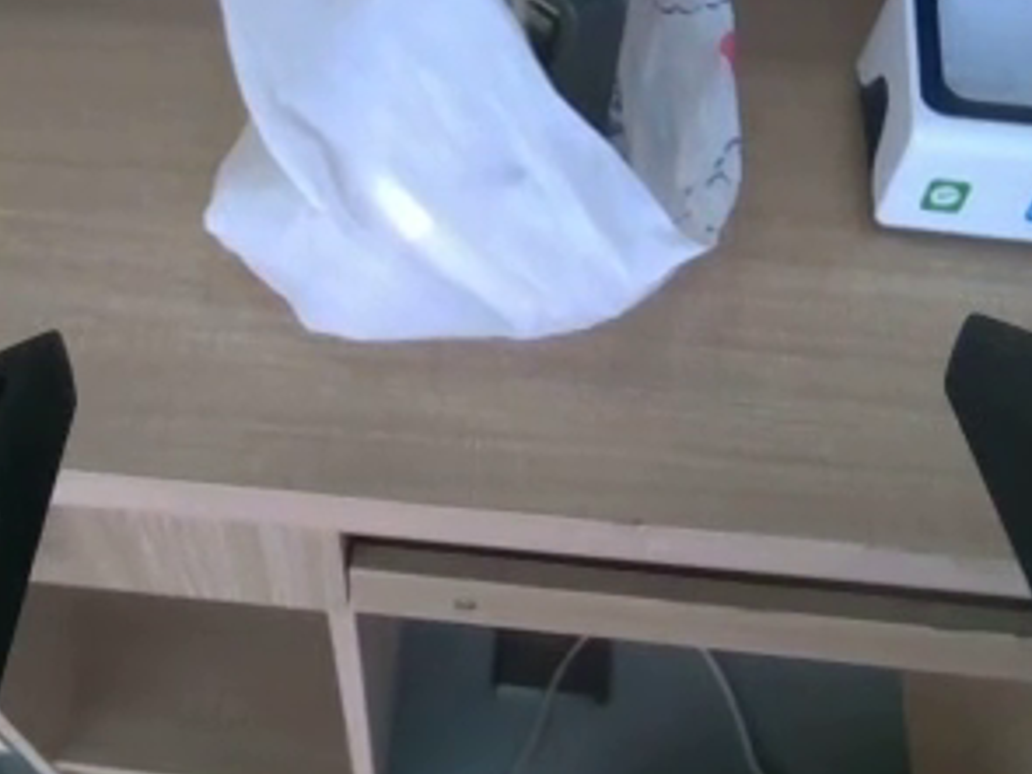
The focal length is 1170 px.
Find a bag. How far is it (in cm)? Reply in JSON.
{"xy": [435, 204], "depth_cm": 43.1}
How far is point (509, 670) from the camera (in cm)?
111.0
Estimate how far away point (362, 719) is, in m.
0.746
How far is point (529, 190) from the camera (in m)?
0.419
